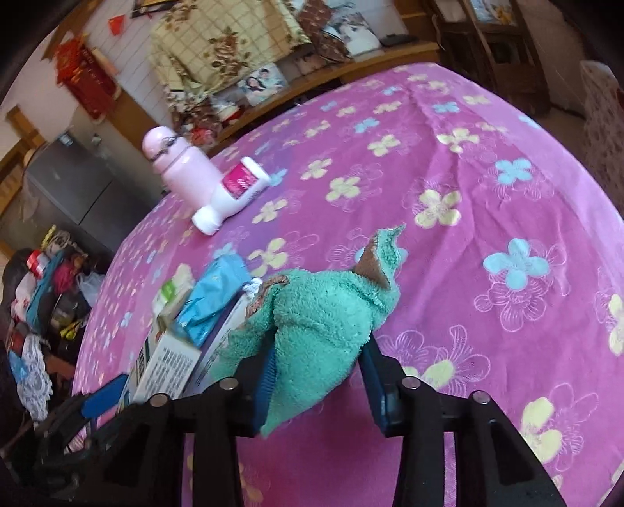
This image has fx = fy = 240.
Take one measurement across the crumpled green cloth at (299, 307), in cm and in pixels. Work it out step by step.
Real size ≈ 5.6 cm
Edge pixels: (263, 282), (360, 350)
Apparent size = sqrt((360 - 263)^2 + (350 - 282)^2) = 118 px
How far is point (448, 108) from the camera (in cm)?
21.2
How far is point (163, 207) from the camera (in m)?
0.65
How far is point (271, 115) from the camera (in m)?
1.12
